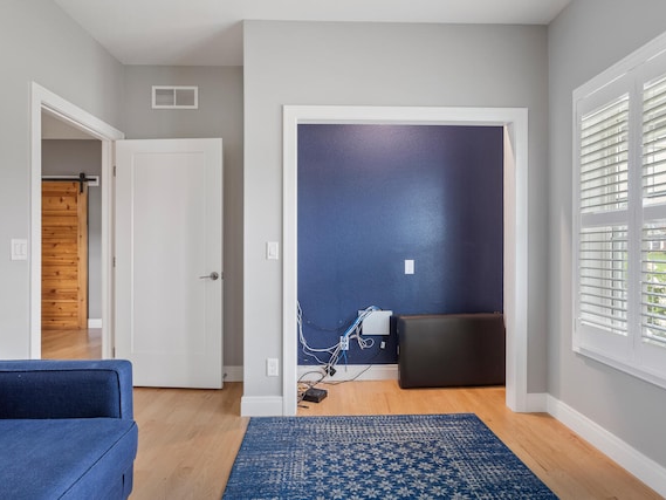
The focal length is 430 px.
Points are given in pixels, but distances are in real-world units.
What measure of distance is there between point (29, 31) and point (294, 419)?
2809 mm

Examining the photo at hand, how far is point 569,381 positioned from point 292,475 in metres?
1.84

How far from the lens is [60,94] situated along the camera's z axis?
279 cm

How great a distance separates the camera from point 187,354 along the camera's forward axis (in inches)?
137

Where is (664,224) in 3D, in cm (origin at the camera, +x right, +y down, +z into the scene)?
(151, -12, 192)

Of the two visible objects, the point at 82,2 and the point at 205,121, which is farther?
the point at 205,121

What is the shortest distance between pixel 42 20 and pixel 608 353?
379cm

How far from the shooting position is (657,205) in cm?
196

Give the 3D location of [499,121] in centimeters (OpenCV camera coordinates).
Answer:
(116, -90, 298)

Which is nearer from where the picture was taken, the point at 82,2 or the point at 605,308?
the point at 605,308

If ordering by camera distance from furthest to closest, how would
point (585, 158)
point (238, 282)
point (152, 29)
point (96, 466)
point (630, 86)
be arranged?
point (238, 282) > point (152, 29) > point (585, 158) > point (630, 86) > point (96, 466)

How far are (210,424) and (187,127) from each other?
2.42 metres

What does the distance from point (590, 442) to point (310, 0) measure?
10.3 ft

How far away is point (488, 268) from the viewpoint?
12.6ft

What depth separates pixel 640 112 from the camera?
207cm

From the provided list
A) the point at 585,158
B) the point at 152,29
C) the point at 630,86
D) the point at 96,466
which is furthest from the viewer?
the point at 152,29

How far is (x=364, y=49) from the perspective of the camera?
116 inches

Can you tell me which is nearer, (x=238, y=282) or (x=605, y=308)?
(x=605, y=308)

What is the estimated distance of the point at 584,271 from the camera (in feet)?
8.34

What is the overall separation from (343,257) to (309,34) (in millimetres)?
1778

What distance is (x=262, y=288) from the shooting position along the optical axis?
293 cm

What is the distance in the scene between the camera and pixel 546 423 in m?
2.77

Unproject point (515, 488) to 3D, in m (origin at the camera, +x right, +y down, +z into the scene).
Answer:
(0.84, 1.10, 1.97)
